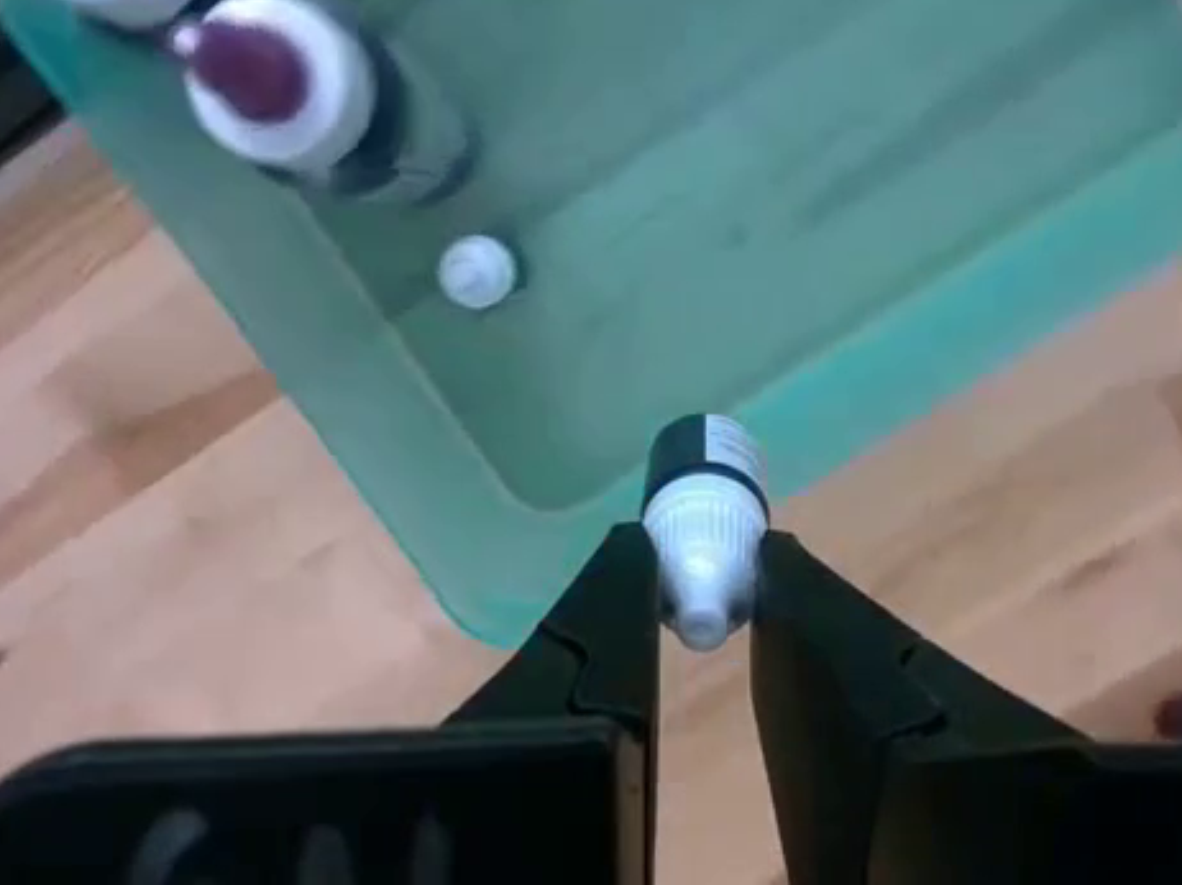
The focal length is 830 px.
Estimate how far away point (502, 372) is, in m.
0.247
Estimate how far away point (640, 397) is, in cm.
24.9
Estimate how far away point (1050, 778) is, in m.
0.039
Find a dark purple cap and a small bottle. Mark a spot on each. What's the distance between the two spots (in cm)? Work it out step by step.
Dark purple cap: at (244, 57), depth ~ 13.0 cm
Small bottle: at (323, 108), depth ~ 13.9 cm
Offset in the image plane ~ 1.0 cm
Depth offset = 13.9 - 13.0 = 0.9 cm
Total distance = sqrt(offset in the image plane**2 + depth offset**2) = sqrt(1.0**2 + 0.9**2) = 1.3 cm
